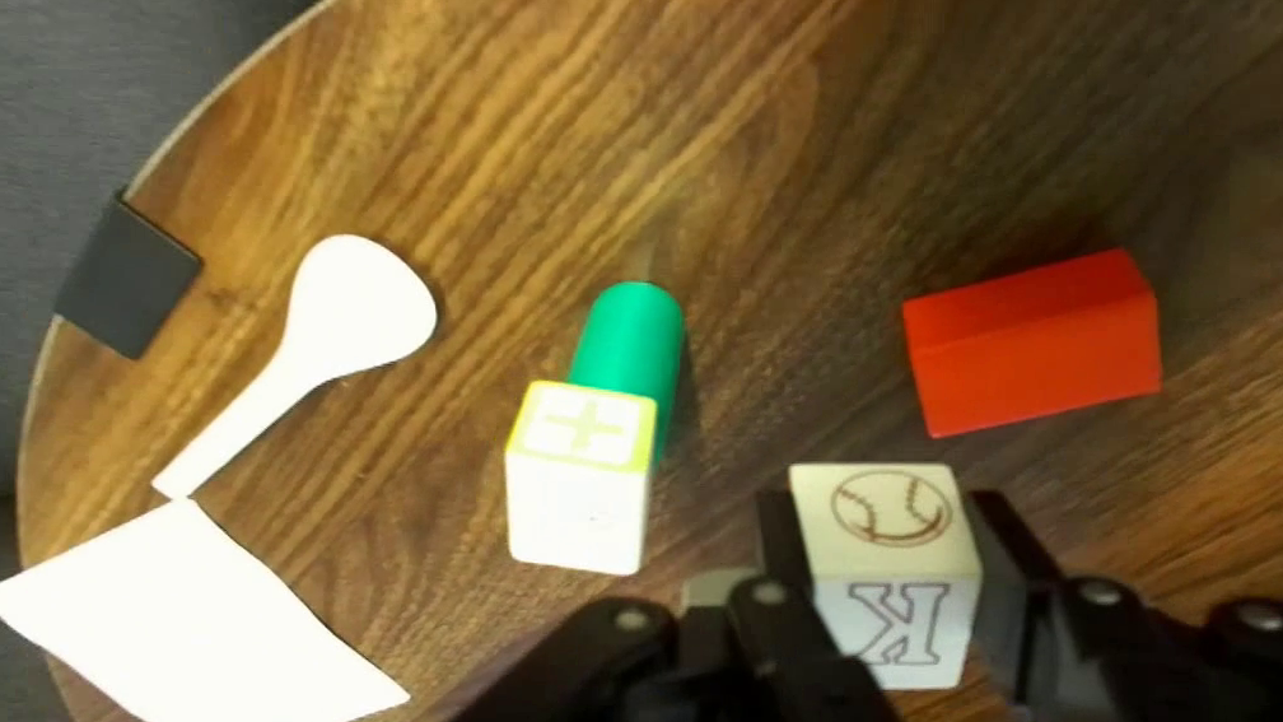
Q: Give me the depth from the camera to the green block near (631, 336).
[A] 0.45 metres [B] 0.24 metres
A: B
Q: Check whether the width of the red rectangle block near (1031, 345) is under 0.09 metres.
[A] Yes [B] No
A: A
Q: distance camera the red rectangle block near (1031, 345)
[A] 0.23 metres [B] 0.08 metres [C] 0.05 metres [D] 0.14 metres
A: A
